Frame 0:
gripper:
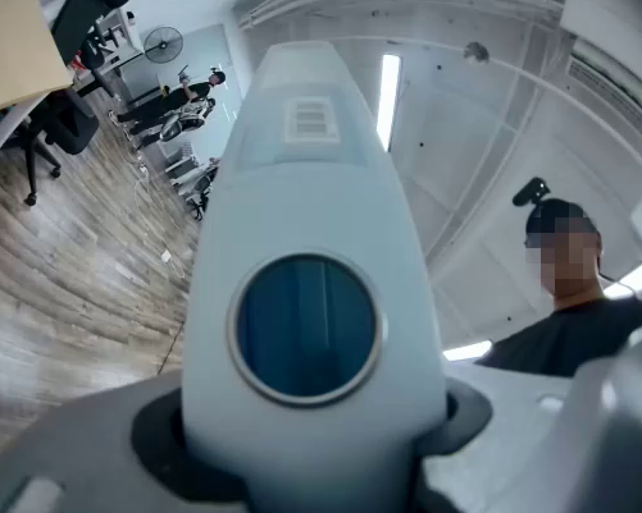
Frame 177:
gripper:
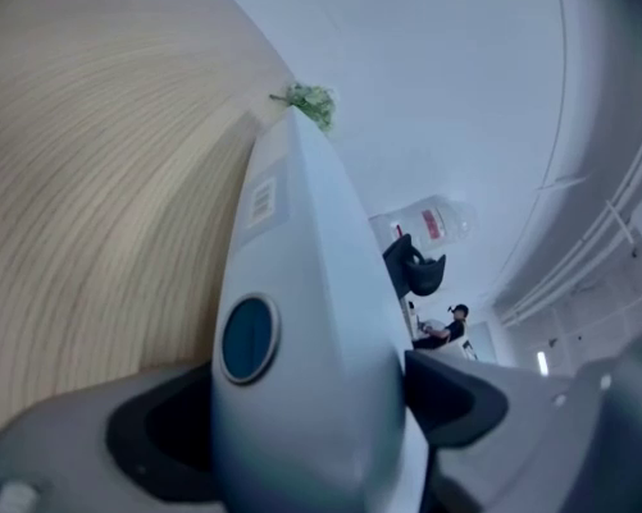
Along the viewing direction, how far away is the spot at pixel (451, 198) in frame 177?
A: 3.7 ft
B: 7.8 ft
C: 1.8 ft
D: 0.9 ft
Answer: A
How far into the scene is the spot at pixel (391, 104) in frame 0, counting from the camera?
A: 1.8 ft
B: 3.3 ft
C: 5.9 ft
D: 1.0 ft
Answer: C
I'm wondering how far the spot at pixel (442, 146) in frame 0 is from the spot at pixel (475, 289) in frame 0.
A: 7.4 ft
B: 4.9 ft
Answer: A
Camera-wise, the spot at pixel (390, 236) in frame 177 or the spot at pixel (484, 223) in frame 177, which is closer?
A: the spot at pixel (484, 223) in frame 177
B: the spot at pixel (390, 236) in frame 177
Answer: B
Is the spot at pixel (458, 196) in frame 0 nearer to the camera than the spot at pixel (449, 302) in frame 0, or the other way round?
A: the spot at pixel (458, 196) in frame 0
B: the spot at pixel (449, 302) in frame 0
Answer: A
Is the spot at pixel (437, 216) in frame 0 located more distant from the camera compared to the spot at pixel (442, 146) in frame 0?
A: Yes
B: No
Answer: A
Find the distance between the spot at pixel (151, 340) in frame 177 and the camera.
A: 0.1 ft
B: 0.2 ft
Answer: B
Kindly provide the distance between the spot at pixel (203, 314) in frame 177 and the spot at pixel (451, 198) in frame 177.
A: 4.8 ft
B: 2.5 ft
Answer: A
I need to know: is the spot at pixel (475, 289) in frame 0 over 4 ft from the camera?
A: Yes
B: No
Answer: A
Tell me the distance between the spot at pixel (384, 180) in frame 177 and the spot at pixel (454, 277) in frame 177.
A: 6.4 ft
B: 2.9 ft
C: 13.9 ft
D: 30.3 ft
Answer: A
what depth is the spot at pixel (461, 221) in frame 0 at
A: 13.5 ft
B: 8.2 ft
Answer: B
